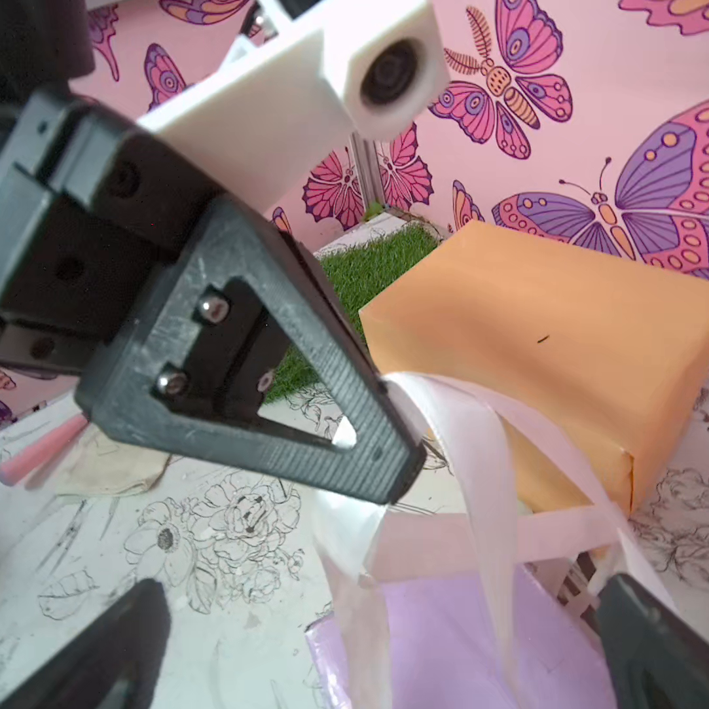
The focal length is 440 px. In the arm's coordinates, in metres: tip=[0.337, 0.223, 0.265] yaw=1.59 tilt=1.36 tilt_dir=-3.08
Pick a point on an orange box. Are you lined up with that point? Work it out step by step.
Orange box: at (572, 328)
Where the gripper would land, going straight down: below the image
Offset right in the image ≈ 0.117 m
Offset up in the image ≈ 0.216 m
Image right, in the arm's axes = (cos(yaw), sin(yaw)) = (cos(1.59), sin(1.59)) = (-0.019, 1.000)
Image up, in the arm's axes = (-sin(yaw), cos(yaw)) = (-1.000, -0.019)
Move = offset right × image right + offset up × image up = 0.117 × (-0.019, 1.000) + 0.216 × (-1.000, -0.019) = (-0.218, 0.113) m
New position = tip + move = (0.337, 0.223) + (-0.218, 0.113) = (0.119, 0.336) m
Distance to move = √((-0.218)² + 0.113²) = 0.246 m
Lined up (within 0.02 m)? 0.246 ≥ 0.02, so no
